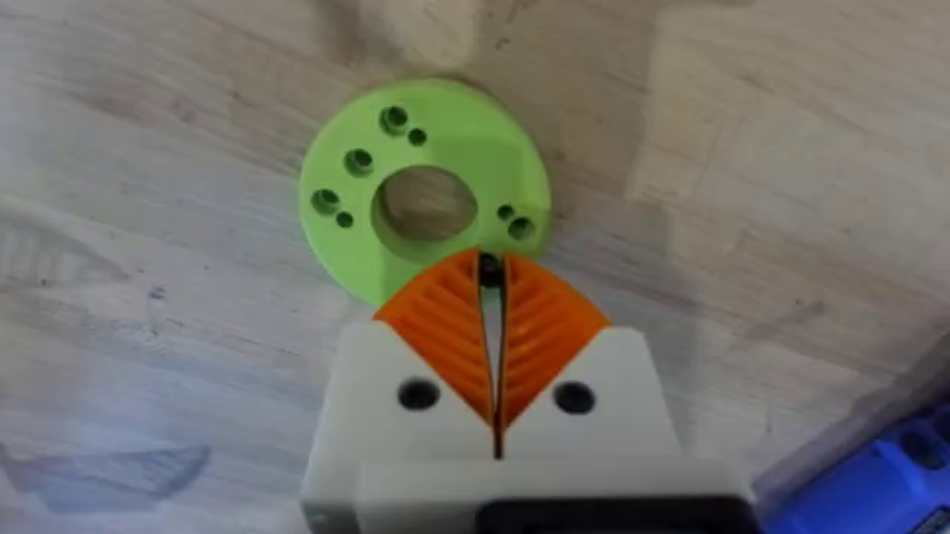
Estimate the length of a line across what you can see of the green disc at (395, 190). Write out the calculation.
Real span ~ 8.4 cm
Endpoints: (301, 220), (533, 147)
Span in the image = sqrt((533 - 301)**2 + (220 - 147)**2) = 243 px
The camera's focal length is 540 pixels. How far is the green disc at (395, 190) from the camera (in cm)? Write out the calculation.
Distance = focal length * real span / span in the image = 540 * 8.4 / 243 = 18.7 cm
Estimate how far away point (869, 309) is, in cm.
23.4
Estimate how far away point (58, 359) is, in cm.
24.4
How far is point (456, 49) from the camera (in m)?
0.18
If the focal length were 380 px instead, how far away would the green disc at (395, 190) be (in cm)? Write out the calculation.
Distance = focal length * real span / span in the image = 380 * 8.4 / 243 = 13.1 cm
